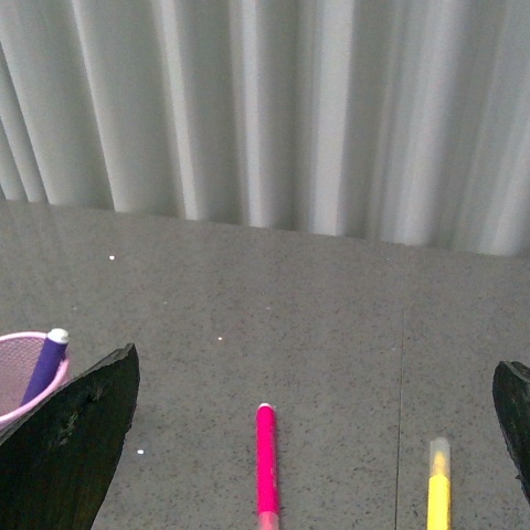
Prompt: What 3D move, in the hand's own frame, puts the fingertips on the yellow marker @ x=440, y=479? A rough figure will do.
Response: Go 11 cm right, 23 cm down and 13 cm forward.

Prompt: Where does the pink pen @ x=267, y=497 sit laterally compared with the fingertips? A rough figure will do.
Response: Probably 2 cm left.

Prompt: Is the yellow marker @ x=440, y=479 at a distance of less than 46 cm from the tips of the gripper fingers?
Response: Yes.

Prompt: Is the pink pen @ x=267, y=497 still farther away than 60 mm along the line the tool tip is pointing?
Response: Yes.

